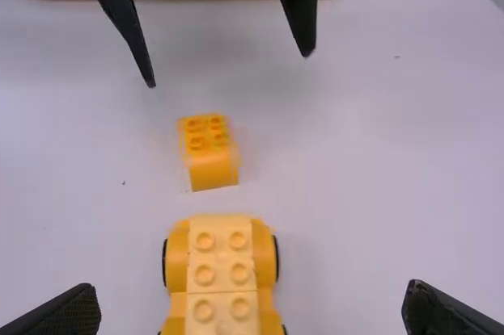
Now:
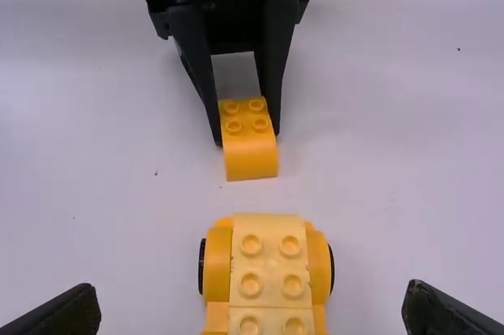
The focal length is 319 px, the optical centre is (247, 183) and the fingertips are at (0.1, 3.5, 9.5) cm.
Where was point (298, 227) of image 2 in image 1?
[245, 223]
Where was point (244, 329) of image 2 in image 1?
[199, 311]
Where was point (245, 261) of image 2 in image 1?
[200, 255]
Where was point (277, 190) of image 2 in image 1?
[237, 195]
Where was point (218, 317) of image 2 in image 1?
[180, 305]
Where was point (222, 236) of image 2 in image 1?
[181, 235]
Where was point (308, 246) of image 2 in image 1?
[253, 239]
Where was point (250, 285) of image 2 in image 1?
[204, 274]
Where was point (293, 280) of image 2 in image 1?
[240, 268]
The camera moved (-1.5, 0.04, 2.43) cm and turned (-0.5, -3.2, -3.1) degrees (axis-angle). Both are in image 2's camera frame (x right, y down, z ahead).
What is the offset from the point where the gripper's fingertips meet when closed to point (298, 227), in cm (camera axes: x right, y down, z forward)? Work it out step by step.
In image 1: (245, 223)
Lens distortion: small
Without the rotation = (245, 223) rotated by (0.5, 3.2, 3.1) degrees = (261, 221)
Disparity in x = 261 - 298 = -37 px
Pixels from centre = 261 - 247 = 14 px
Depth = (focal length × move right - pixels from centre × move ahead) / disparity = (319 × (-1.5) - 14 × 2.43) / (-37) = (-478.5 - 34.02) / (-37) = -512.52 / (-37) = 13.9 cm
Right of the camera = (x - centre x) × depth / focal length = (298 - 247) × 13.9 / 319 = 2.2 cm
Down from the camera = (y - centre y) × depth / focal length = (227 - 183) × 13.9 / 319 = 1.9 cm
From the fingertips = (right, down, depth) - fingertips = (2.2, 1.9, 13.9) - (0.1, 3.5, 9.5) = (2.1, -1.6, 4.4) cm
Between the fingers? no
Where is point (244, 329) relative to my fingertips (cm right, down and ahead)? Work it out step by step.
In image 1: (199, 311)
Lens distortion: small
Without the rotation = (199, 311) rotated by (0.5, 3.2, 3.1) degrees = (211, 305)
Disparity in x = 211 - 244 = -33 px
Pixels from centre = 211 - 247 = -36 px
Depth = (focal length × move right - pixels from centre × move ahead) / disparity = (319 × (-1.5) - (-36) × 2.43) / (-33) = (-478.5 - (-87.48)) / (-33) = -391.02 / (-33) = 11.8 cm
Right of the camera = (x - centre x) × depth / focal length = (244 - 247) × 11.8 / 319 = -0.1 cm
Down from the camera = (y - centre y) × depth / focal length = (329 - 183) × 11.8 / 319 = 5.4 cm
From the fingertips = (right, down, depth) - fingertips = (-0.1, 5.4, 11.8) - (0.1, 3.5, 9.5) = (-0.2, 1.9, 2.3) cm
Between the fingers? no
